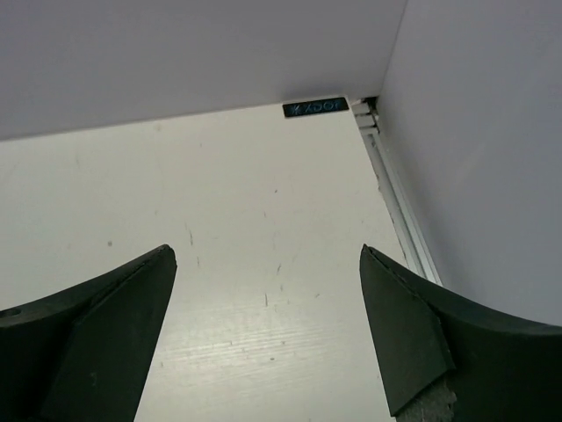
i need the depth for the spot at (168, 37)
[1] 46.1 cm [2] 81.2 cm
1
The spot at (80, 242) — depth?
[1] 75.4 cm [2] 29.5 cm [3] 47.2 cm
3
How far is the spot at (421, 125) from where the picture was taken?
[1] 221.0 cm [2] 47.8 cm [3] 102.8 cm
2
I want to know how far the spot at (101, 212) is from the camera.
[1] 49.3 cm [2] 32.5 cm [3] 75.0 cm
1
From the camera's point of view, is the spot at (450, 40) more than 90 cm away?
[1] Yes [2] No
2
What margin of depth does the spot at (275, 76) have over the spot at (166, 388)?
[1] 16.3 cm [2] 28.9 cm
1
dist the spot at (168, 37) to the spot at (101, 212)?
[1] 105.2 cm [2] 26.1 cm [3] 52.4 cm
2
